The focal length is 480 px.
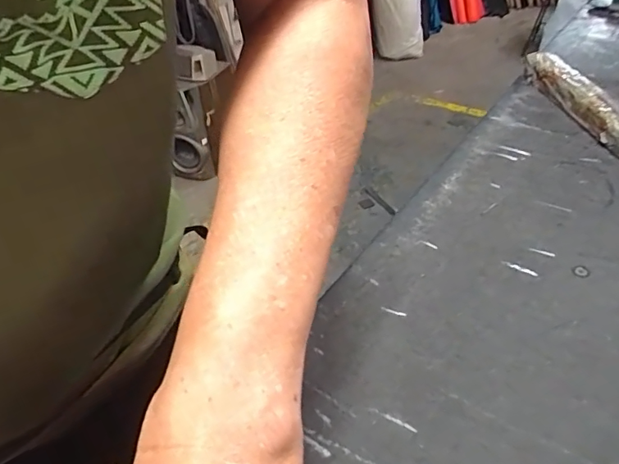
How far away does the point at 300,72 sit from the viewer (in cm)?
23.6

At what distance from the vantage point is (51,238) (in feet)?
0.862

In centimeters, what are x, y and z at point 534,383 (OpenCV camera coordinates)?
(14.7, 9.9, 30.8)

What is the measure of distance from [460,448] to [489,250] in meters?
0.182

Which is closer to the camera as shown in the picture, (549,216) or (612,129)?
(549,216)

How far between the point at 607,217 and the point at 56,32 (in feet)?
1.445

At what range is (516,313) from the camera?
353mm

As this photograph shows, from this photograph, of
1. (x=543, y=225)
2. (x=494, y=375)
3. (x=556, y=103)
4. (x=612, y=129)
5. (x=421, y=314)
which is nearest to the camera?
(x=494, y=375)

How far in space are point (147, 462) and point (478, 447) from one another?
7.49 inches

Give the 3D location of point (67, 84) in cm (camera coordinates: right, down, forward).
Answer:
(-10.9, -6.7, 22.3)

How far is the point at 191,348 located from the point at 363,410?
154mm

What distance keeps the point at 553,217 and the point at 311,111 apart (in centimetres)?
30.7

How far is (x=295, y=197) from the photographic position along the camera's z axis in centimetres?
22.0

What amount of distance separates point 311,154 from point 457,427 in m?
0.187

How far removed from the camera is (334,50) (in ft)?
0.797

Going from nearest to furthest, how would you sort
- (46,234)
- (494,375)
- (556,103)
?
1. (46,234)
2. (494,375)
3. (556,103)

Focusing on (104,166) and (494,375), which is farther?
(494,375)

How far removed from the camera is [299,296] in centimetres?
20.7

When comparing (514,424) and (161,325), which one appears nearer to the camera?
(514,424)

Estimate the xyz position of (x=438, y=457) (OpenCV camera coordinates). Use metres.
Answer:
(0.074, 0.129, 0.273)

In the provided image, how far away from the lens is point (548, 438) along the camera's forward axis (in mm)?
279

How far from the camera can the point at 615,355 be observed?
321mm

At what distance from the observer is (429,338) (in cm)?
34.1
